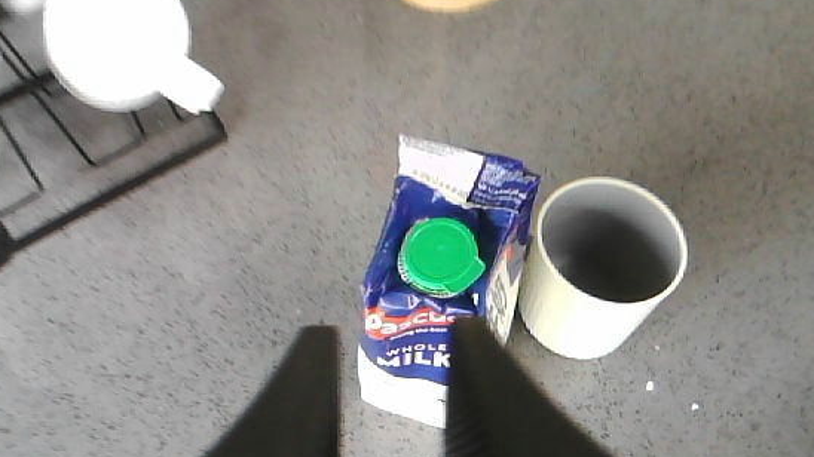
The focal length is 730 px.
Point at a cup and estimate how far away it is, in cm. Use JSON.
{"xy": [599, 304], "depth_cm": 39.8}
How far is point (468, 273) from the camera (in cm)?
30.5
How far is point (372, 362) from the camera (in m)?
0.359
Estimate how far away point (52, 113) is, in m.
0.561
